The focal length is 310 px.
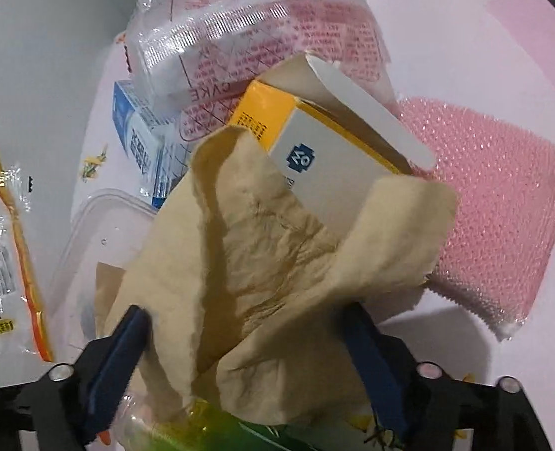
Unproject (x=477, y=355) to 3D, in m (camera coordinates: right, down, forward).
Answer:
(0.099, 0.061, 0.117)

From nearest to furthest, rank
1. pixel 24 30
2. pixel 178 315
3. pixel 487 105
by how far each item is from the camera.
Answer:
pixel 178 315 → pixel 487 105 → pixel 24 30

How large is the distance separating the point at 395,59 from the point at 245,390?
0.20 metres

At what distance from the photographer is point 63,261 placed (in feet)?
1.08

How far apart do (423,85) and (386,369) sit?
157 millimetres

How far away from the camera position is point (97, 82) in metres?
0.39

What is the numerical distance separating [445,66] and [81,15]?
0.64 metres

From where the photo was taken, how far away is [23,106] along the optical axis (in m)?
0.32

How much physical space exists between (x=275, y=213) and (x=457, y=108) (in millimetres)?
127

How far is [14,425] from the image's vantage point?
0.05 metres

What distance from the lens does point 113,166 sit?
0.30 metres

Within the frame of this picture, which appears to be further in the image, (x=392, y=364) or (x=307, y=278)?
(x=307, y=278)

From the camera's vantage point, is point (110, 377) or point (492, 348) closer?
point (110, 377)

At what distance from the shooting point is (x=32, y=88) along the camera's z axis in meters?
0.33

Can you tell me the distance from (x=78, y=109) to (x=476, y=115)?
0.53m

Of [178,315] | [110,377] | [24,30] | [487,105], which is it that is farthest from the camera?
[24,30]

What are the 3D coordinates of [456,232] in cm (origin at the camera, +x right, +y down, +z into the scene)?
(8.9, 0.3, 13.5)

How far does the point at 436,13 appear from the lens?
0.506ft

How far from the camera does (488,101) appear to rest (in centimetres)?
13.4

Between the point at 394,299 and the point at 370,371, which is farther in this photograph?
the point at 394,299

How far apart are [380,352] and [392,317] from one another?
71 millimetres

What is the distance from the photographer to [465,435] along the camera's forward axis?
0.10 m

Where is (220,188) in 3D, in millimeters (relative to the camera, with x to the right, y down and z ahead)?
(-19, -12, 99)
